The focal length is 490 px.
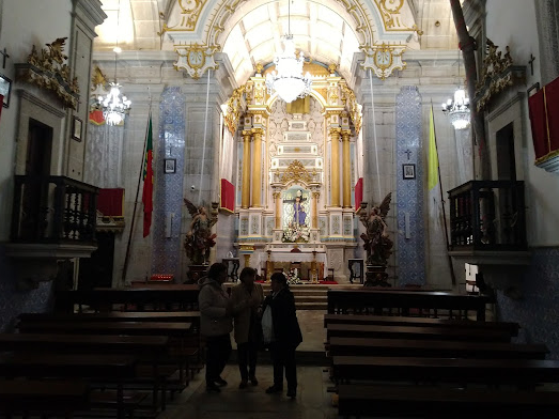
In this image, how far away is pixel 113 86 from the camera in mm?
11104

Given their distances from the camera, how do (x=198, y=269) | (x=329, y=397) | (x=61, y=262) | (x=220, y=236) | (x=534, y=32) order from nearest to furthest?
(x=329, y=397) → (x=534, y=32) → (x=61, y=262) → (x=198, y=269) → (x=220, y=236)

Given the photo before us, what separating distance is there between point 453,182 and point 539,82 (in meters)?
6.52

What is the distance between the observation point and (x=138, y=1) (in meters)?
13.2

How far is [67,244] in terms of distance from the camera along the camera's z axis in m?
6.53

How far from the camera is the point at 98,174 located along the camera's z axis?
12.7 metres

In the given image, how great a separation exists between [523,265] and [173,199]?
887 centimetres

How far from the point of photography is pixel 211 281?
16.7ft

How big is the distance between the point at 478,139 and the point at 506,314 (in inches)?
108

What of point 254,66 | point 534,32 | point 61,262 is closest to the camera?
point 534,32

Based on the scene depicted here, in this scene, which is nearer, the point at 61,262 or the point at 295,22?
the point at 61,262

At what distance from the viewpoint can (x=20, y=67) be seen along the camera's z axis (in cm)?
662

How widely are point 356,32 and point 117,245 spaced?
8546 mm

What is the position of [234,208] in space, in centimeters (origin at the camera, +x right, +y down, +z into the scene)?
(-167, -3, 1838)

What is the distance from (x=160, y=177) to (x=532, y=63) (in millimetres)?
9356

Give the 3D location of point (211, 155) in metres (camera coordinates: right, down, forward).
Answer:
(-1.79, -1.42, 12.94)

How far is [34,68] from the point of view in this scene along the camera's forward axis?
6.69 m

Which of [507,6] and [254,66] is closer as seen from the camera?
[507,6]

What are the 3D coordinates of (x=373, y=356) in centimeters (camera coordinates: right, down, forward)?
(75, 118, 395)

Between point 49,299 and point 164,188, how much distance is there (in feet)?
18.5

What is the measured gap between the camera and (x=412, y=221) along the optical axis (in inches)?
480

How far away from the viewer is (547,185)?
5660mm
